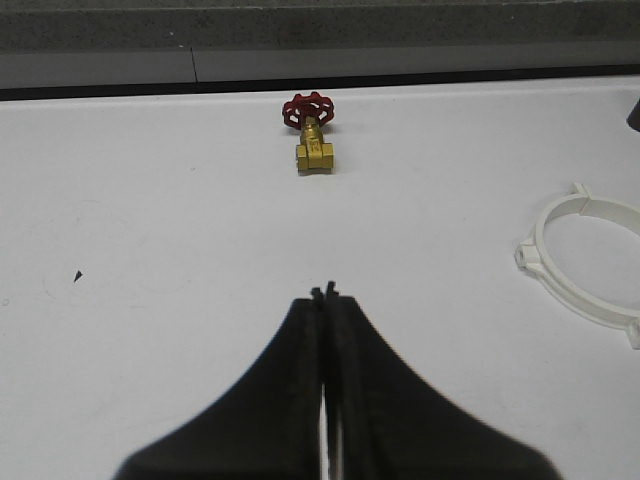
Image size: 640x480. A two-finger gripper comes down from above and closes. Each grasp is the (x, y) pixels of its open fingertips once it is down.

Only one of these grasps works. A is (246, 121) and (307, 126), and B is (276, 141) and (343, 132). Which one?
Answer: B

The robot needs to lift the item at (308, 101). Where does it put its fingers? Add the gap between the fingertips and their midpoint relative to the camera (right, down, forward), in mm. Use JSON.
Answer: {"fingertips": [[290, 139], [332, 136]], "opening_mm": 42, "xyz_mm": [-9, -78, 476]}

